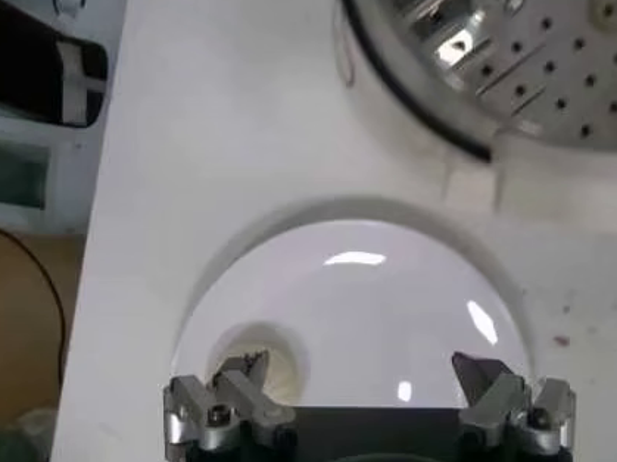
Need to know the nearer one: pixel <498, 324> or pixel <43, 423>. Answer: pixel <498, 324>
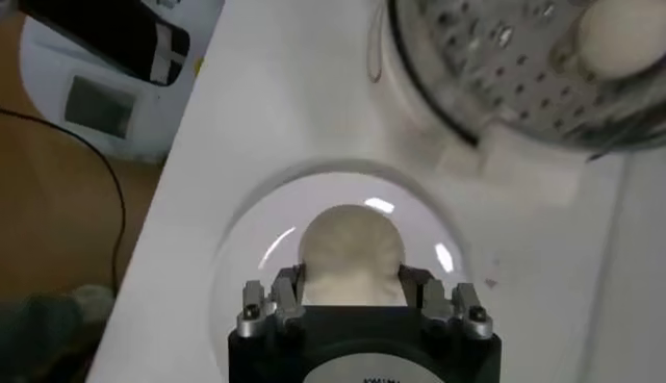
Need to know the nearer one: the plate near <251, 239> or pixel <551, 31>. Answer: pixel <551, 31>
